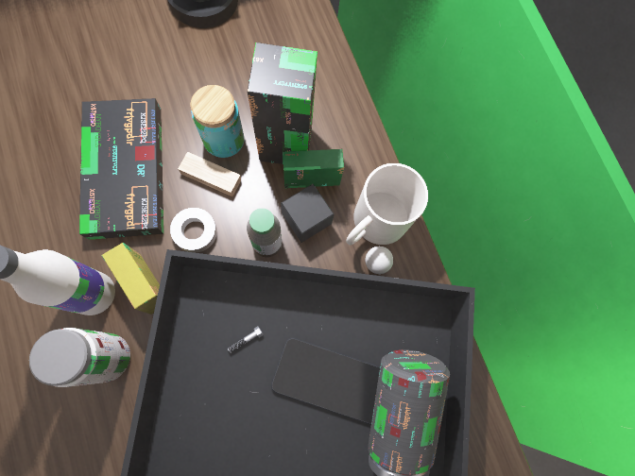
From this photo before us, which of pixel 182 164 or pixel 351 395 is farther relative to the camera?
pixel 182 164

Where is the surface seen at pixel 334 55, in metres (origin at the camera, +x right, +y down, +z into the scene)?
(0.027, -0.297, 0.791)

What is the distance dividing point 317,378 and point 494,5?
0.625m

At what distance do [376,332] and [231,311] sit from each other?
0.205 m

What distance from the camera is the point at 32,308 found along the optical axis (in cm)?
67.5

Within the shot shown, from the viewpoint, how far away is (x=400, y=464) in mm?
565

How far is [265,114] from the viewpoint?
0.596m

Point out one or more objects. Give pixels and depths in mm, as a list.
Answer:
- jar (407, 414): 554 mm
- box (313, 168): 665 mm
- mug (389, 202): 730 mm

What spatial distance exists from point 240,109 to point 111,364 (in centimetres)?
40.7

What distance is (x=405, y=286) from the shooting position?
0.644m

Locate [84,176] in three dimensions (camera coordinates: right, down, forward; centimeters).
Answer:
(-32.0, -8.5, 68.9)

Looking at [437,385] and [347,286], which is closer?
[437,385]

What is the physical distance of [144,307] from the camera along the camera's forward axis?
2.058ft

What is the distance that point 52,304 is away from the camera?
0.557 meters

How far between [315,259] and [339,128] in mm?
211

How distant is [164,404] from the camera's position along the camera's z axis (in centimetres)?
64.9

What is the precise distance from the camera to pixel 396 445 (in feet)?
1.849
